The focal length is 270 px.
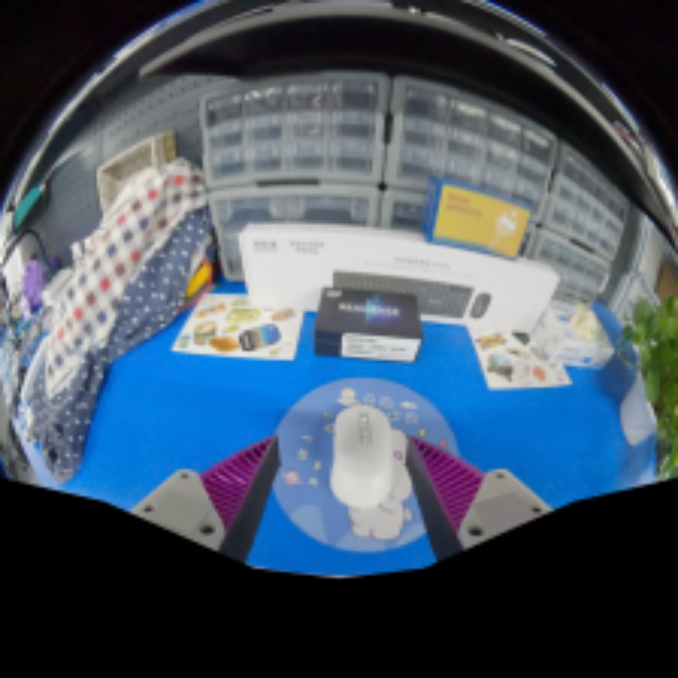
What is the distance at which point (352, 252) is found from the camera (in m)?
0.36

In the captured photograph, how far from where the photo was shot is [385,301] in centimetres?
38.0

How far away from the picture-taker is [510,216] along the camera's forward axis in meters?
0.28

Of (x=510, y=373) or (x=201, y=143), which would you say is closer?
(x=510, y=373)

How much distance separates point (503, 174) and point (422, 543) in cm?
49.9

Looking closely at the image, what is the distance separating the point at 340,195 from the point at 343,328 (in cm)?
20.3

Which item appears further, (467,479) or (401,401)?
(401,401)

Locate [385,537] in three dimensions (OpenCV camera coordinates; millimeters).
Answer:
(46, 200, 206)

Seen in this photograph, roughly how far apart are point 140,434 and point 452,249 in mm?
501

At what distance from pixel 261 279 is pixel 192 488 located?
358 millimetres

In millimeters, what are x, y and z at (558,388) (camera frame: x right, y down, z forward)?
(380, 88, 332)

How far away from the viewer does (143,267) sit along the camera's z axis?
32.9cm

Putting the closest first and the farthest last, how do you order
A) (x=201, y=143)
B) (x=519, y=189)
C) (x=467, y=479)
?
(x=467, y=479) < (x=519, y=189) < (x=201, y=143)

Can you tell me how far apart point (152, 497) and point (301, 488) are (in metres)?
0.20

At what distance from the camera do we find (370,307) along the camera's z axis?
0.37 meters

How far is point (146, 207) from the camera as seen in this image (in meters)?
0.31

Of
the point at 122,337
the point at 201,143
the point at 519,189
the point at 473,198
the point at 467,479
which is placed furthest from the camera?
the point at 201,143

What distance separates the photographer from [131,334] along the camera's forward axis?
0.35 m

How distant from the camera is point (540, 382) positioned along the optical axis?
0.34m

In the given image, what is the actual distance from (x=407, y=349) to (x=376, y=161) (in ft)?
0.89

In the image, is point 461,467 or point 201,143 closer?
point 461,467

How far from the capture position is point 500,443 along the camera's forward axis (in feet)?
0.91

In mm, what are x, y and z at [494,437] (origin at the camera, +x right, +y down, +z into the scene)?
(203, 130, 285)
